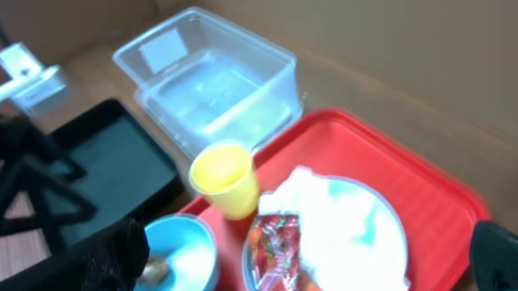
### The cup stays where it is. Does the red shiny wrapper need to move up or down in the image to get there?
Up.

### in the frame, does the red tray at column 333, row 144 sit left or right of the cup?
Right.

### To back the gripper away from the red shiny wrapper along the image's horizontal axis, should it move left or right?
Right.

### As the frame is displayed, does the red shiny wrapper sit down or up from the red tray at column 333, row 144?
Down.

### If the gripper moves 50 centimeters straight forward, do its fingertips overshoot the position level with the red shiny wrapper?
Yep.

